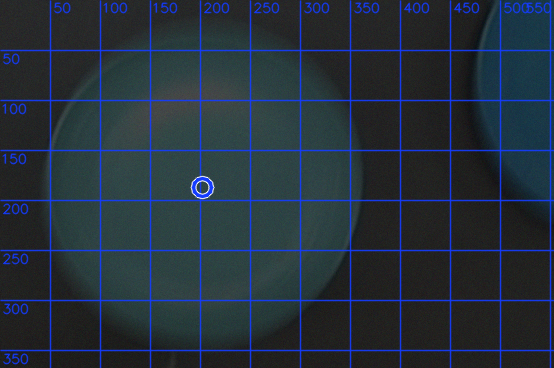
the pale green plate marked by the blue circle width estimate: 19.8 centimetres
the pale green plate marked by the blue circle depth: 56.0 centimetres
